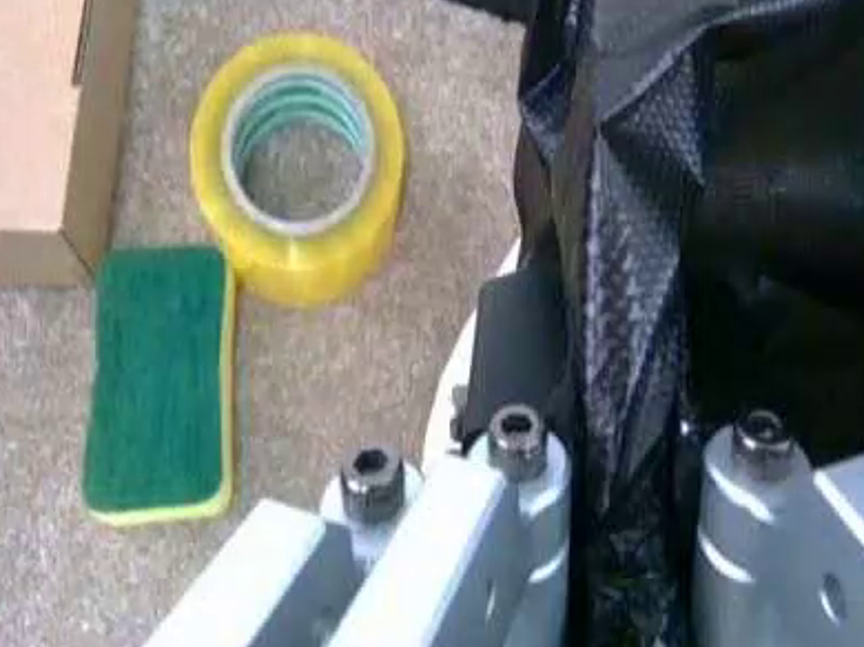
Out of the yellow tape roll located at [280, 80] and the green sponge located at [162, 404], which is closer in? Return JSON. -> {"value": "green sponge"}
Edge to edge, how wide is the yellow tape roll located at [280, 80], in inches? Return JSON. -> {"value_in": 4.7}
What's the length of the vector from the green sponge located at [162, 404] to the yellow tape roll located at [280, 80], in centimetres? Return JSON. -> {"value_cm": 15.8}
